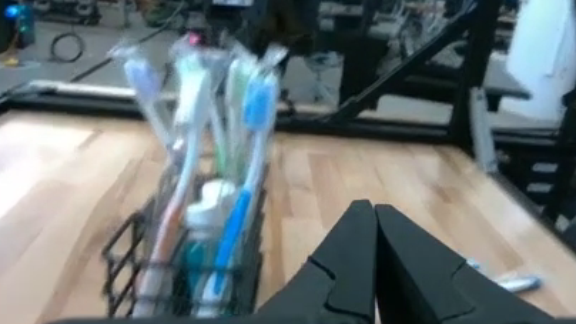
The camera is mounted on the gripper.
- Checking: how far is the point at x=168, y=211 from my camera right now? In inches, please.
- 10.6 inches.
- Please estimate how far the point at x=513, y=300 lies from the point at x=201, y=62. In inches, please.
- 9.5 inches.
- Estimate the distance between the camera and the point at x=19, y=254. In inches, please.
- 16.2 inches.
- What is the Euclidean distance between the point at x=168, y=211 and the point at x=469, y=304? In inches, please.
- 9.0 inches.
